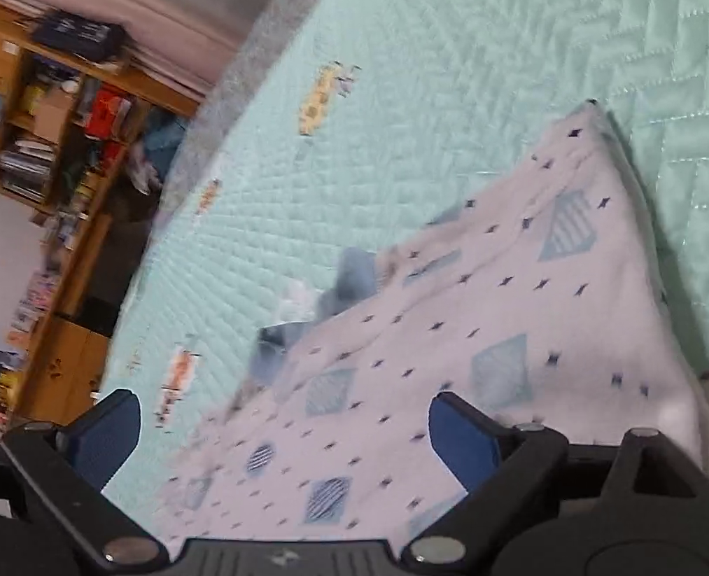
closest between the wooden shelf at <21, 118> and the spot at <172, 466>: the spot at <172, 466>
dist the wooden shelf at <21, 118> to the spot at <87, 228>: 33 in
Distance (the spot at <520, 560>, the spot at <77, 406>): 72 in
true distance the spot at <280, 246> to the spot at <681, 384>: 14 in
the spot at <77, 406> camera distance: 62 in
